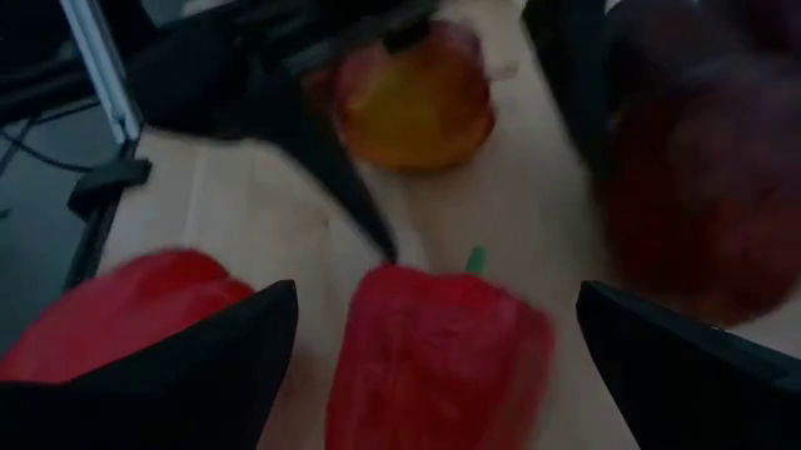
[request] Considering only the red-yellow apple at [413, 108] and the pepper at [438, 363], is the red-yellow apple at [413, 108] in the background or the foreground?
[reply] the background
[request] A rope from the camera is just long enough to reach the pepper at [438, 363]. Would it reach the red-yellow apple at [413, 108] too?
[reply] no
